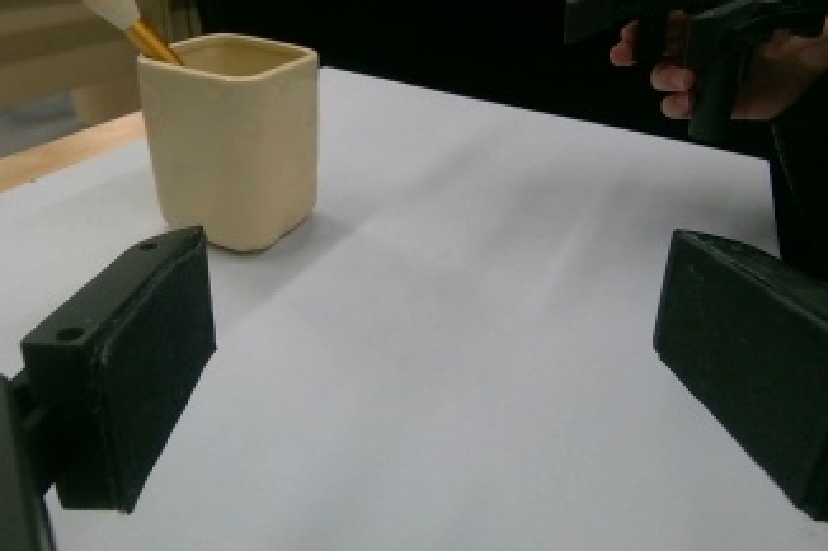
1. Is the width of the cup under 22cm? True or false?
true
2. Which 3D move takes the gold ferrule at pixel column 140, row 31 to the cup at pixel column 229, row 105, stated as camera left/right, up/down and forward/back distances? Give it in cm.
right 5.0cm / down 4.2cm / back 0.8cm
